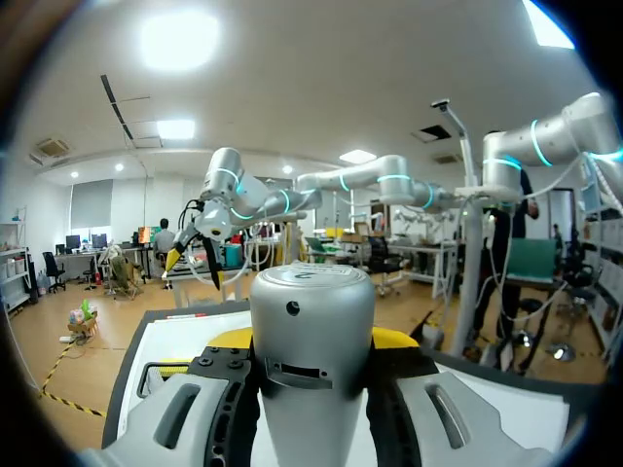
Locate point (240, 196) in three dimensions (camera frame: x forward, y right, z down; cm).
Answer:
(54.2, -21.2, -12.6)

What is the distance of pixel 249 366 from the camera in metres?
0.066

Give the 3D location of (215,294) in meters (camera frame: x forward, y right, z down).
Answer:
(2.784, -1.525, 0.807)

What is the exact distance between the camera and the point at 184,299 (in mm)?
2136

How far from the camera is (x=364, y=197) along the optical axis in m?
5.530

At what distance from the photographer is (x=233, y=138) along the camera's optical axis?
3078mm

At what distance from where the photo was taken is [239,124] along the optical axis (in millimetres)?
2615

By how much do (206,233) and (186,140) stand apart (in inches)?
138.99

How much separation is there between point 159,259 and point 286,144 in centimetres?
332.9

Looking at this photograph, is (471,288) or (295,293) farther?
(471,288)

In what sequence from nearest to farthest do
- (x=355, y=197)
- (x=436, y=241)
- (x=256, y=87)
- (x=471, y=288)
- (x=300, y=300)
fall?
(x=300, y=300) → (x=471, y=288) → (x=256, y=87) → (x=436, y=241) → (x=355, y=197)

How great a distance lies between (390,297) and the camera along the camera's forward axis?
2.856 meters

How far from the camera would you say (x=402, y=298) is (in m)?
2.752

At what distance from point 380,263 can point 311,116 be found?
2.463 m

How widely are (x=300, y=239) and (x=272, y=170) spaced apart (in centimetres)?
302.3

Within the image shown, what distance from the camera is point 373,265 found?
3.247 metres

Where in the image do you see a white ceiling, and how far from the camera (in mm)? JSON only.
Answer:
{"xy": [321, 88], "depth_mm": 1873}

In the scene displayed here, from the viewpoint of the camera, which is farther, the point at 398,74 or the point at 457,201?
the point at 398,74
